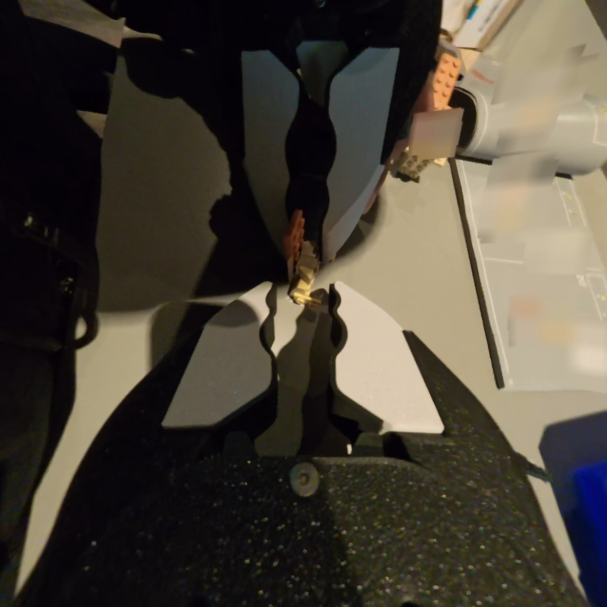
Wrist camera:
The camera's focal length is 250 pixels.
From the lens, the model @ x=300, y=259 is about 13.5 cm away.
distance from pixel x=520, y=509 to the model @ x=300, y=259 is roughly 11.5 cm
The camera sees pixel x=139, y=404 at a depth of 6.7 cm.
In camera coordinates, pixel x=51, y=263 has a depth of 11.5 cm.
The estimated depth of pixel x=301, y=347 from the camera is 14.9 cm.
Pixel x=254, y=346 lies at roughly 8.6 cm from the camera.
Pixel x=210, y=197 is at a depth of 16.5 cm.
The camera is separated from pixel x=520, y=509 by 4.9 cm.
